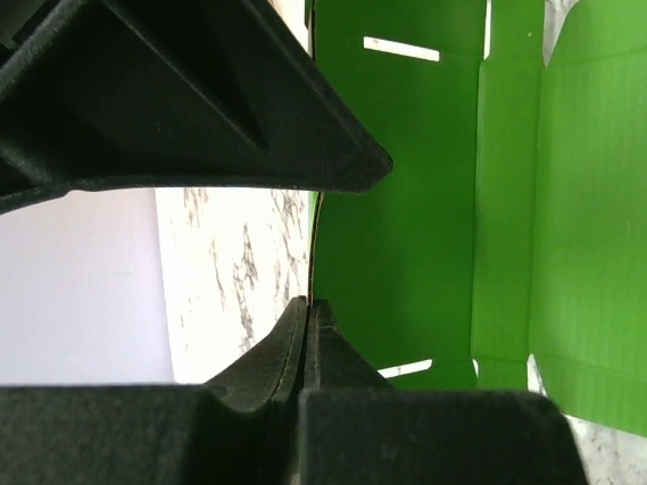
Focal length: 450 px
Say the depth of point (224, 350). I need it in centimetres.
52.7 centimetres
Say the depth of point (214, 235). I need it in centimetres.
51.6 centimetres
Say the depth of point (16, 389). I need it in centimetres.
3.4 centimetres
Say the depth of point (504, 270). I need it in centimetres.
19.3 centimetres
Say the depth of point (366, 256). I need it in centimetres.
16.1 centimetres
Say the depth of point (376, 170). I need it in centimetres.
12.8 centimetres
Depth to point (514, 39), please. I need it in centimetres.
18.3 centimetres
